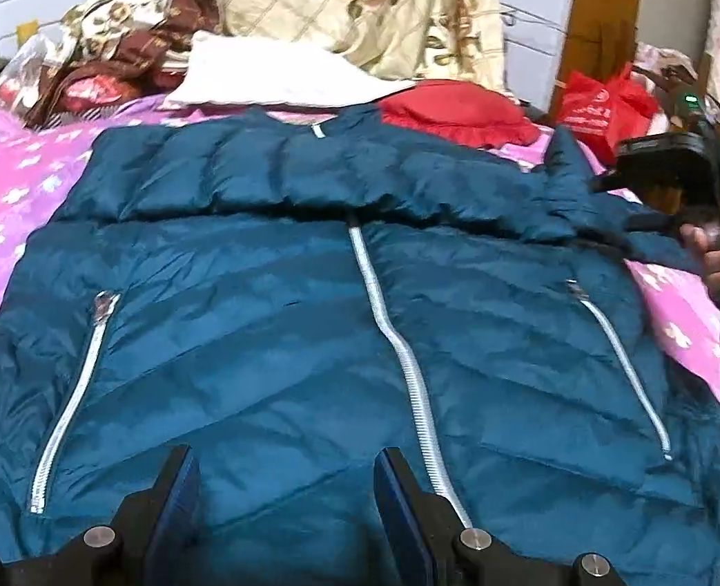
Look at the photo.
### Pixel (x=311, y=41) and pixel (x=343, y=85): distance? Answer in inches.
14.3 inches.

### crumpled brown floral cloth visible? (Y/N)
Y.

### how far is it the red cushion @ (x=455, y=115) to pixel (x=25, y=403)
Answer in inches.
29.1 inches.

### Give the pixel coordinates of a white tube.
No white tube in view.

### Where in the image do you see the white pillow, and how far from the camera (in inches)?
(x=282, y=81), 27.3 inches

